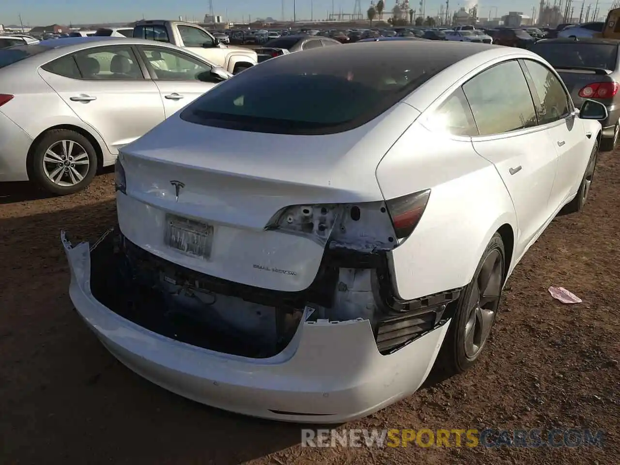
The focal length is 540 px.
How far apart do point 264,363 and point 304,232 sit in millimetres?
525

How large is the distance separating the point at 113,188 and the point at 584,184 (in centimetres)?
492

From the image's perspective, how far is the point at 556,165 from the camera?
3623 mm

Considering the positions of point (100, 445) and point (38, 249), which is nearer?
point (100, 445)

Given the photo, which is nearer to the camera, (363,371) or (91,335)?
(363,371)

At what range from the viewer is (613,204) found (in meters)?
5.64

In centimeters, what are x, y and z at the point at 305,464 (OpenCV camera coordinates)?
(-2, 100, 231)

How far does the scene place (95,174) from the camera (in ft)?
20.5

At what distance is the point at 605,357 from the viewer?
299 cm

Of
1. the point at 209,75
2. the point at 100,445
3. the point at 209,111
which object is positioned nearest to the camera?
the point at 100,445

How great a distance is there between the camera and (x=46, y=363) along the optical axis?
296 cm

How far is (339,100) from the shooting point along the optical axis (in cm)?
261

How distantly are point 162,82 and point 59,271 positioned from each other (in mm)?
3242

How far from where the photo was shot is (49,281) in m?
3.87

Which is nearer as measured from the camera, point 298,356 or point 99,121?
point 298,356

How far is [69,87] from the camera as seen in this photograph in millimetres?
5672

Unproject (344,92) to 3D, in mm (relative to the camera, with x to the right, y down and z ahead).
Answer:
(170, -700, 2680)

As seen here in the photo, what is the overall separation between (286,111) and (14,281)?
101 inches

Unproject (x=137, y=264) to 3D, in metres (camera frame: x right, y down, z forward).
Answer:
(-0.84, 0.16, 2.62)

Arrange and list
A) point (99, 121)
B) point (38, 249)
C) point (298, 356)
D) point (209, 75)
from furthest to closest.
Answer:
1. point (209, 75)
2. point (99, 121)
3. point (38, 249)
4. point (298, 356)

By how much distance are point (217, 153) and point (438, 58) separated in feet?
4.62

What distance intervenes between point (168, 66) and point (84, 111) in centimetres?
146

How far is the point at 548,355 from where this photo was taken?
119 inches
